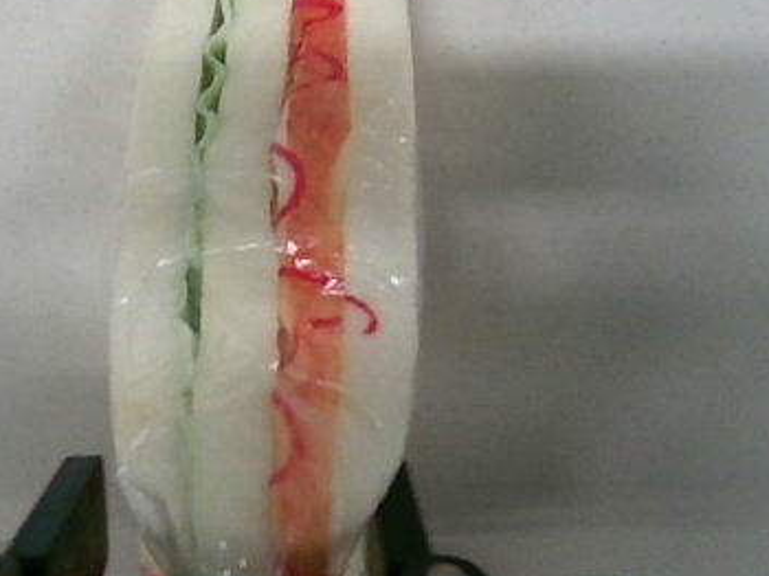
Give me the in-plane correction for aiming the gripper at the triangular white-bread sandwich located at (264, 313).
Right by 0.2 inches / up by 1.7 inches.

